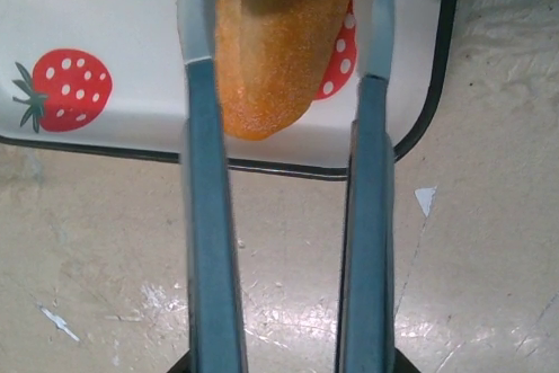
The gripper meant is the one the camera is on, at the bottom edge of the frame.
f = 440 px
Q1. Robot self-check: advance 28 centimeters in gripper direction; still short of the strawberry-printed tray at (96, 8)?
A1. nope

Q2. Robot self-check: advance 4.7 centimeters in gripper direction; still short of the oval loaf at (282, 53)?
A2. yep

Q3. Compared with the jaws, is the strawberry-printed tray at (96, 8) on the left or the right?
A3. left

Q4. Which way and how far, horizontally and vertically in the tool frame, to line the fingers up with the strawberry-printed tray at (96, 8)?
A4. left 10.2 centimeters; up 6.5 centimeters

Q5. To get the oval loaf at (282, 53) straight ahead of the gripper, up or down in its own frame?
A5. up

